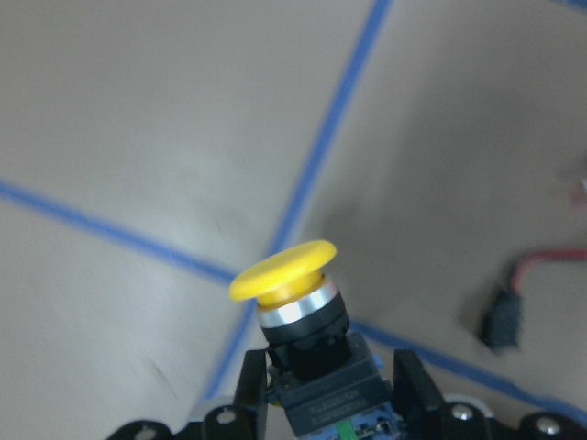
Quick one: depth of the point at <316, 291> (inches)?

5 in

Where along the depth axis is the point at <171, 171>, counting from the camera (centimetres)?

27 cm

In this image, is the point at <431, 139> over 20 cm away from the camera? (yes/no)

yes

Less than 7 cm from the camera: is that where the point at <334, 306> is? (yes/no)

no

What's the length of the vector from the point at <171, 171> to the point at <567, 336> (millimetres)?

271 mm

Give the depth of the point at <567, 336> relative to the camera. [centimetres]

27 cm

